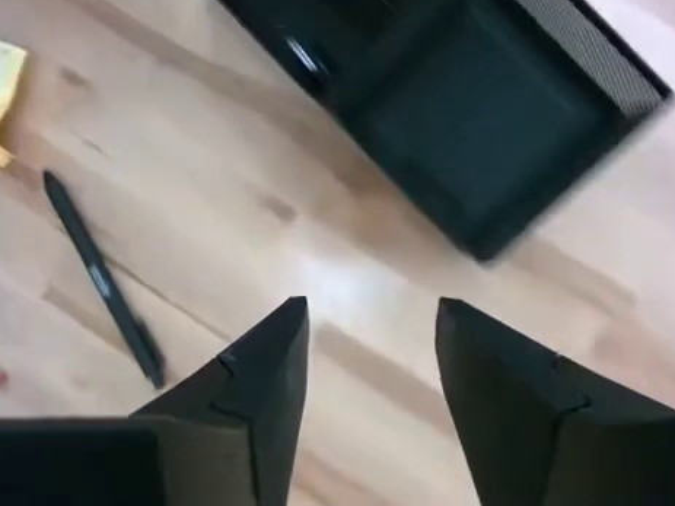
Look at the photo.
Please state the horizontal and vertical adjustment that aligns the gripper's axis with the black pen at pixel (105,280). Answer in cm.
14.6 cm to the left and 6.4 cm down
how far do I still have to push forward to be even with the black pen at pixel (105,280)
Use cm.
approximately 15.4 cm
